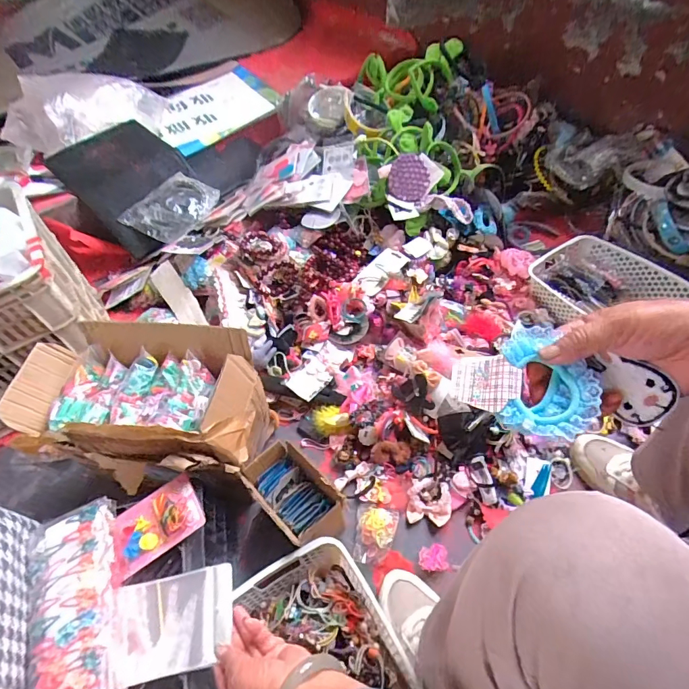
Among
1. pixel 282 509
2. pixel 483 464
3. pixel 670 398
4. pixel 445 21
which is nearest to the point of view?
pixel 670 398

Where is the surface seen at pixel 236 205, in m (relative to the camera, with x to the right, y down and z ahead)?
(-0.284, -0.367, 1.096)

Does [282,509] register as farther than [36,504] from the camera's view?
No

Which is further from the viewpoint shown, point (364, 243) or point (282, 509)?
point (364, 243)

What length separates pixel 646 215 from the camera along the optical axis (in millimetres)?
883

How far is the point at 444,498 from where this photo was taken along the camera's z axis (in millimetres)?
680

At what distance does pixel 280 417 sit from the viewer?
0.821m

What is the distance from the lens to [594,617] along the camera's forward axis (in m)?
0.212

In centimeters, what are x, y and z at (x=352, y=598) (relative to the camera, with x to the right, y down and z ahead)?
(1.2, 36.3, 59.4)

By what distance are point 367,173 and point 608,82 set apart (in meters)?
0.687

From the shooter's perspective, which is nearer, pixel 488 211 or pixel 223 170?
pixel 488 211

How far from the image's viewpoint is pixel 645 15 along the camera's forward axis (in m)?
0.957

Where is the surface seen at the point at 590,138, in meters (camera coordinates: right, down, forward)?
(0.641, -0.537, 1.083)

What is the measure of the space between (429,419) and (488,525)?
193 millimetres

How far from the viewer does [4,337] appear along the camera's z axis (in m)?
0.732

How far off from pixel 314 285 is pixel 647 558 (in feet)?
2.544

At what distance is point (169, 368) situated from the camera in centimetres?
64.8

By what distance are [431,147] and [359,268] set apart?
1.083 ft

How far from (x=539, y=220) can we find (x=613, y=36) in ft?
1.450

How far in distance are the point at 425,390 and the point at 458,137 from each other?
76.3 centimetres

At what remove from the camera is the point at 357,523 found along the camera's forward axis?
68.8 cm

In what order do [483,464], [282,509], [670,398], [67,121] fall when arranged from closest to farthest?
[670,398], [282,509], [483,464], [67,121]

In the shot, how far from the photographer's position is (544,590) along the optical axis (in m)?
0.228
